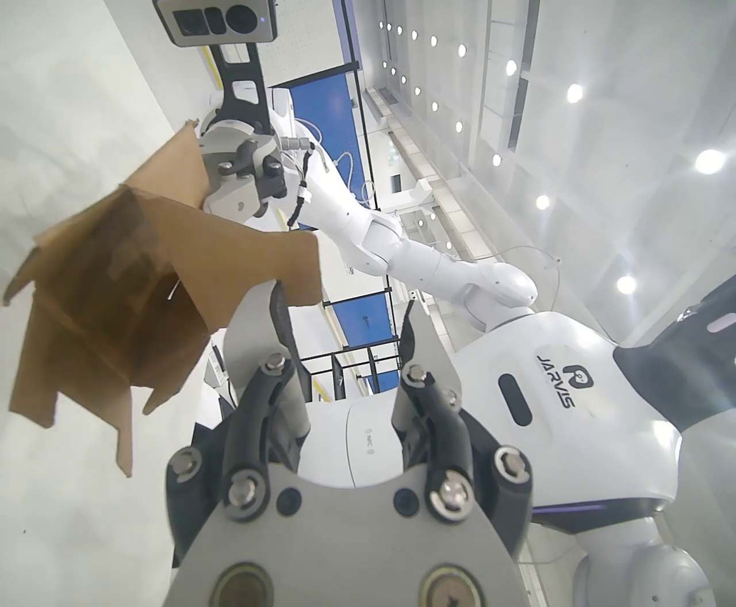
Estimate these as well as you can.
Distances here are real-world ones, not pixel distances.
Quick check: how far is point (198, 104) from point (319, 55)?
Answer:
About 1.14 metres.
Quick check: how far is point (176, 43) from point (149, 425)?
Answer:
About 0.37 metres.
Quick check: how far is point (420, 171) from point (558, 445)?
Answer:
About 6.59 metres.
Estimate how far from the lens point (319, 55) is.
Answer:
About 2.25 metres.
